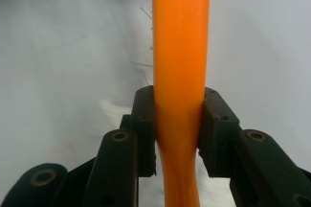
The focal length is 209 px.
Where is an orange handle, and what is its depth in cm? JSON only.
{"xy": [179, 73], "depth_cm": 8.5}
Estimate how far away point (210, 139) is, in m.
0.080
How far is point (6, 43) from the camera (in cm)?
25.2
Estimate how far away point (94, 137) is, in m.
0.219
